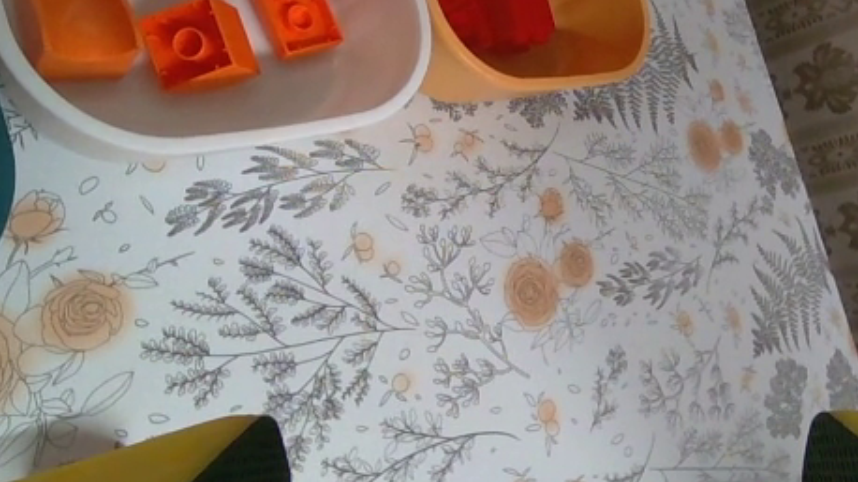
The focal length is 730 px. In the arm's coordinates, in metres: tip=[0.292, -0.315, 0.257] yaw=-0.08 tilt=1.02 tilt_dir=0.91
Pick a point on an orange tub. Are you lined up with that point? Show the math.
Orange tub: pixel (596, 47)
Going straight down, the gripper lands at: (104, 447)
Gap right in the picture ≈ 0.219 m
Gap up in the picture ≈ 0.224 m
Picture right, in the arm's axes = (cos(yaw), sin(yaw)) = (cos(-0.08), sin(-0.08)) = (0.997, -0.080)
Picture up, in the arm's axes = (-sin(yaw), cos(yaw)) = (0.080, 0.997)
Move = gap right × picture right + gap up × picture up = 0.219 × (0.997, -0.080) + 0.224 × (0.080, 0.997) = (0.236, 0.206) m
Goal = tip + move = (0.292, -0.315) + (0.236, 0.206) = (0.528, -0.109) m
Length of the move = √(0.236² + 0.206²) = 0.313 m
Lined up (within 0.02 m)? 0.313 ≥ 0.02, so no
